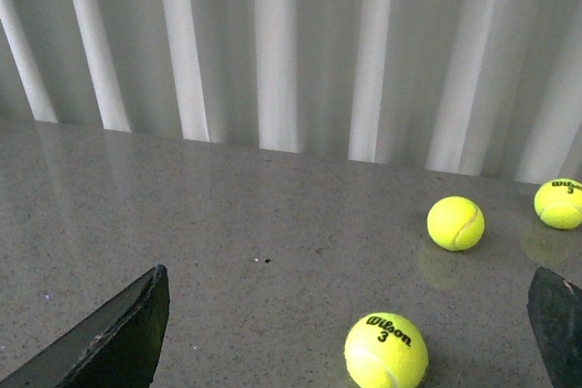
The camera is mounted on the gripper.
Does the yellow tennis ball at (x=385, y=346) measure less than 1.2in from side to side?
No
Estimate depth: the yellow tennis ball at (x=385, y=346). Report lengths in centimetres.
Maybe 34.6cm.
